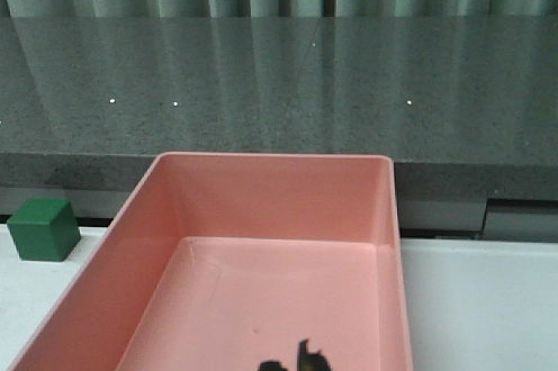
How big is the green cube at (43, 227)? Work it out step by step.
Physical span ≈ 6.6 cm
Opposite edges: (43, 199), (43, 260)
Apparent span = 260 - 199 = 61 px
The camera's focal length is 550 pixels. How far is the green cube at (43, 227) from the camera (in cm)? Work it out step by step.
Depth = focal length * physical span / apparent span = 550 * 6.6 / 61 = 59.5 cm
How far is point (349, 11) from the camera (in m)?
1.06
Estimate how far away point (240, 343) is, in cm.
48.3
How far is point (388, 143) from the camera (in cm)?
60.1
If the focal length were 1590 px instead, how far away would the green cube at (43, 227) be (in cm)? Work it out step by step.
Depth = focal length * physical span / apparent span = 1590 * 6.6 / 61 = 172.0 cm
